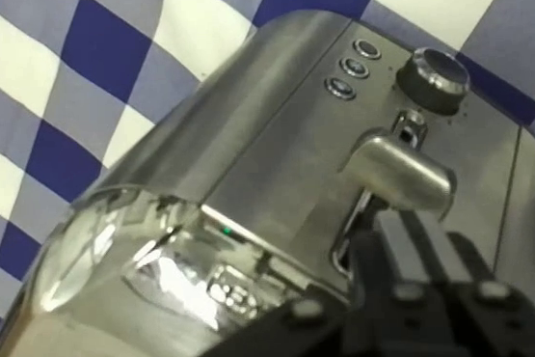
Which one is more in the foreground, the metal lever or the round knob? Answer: The metal lever is closer.
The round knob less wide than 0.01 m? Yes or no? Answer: no
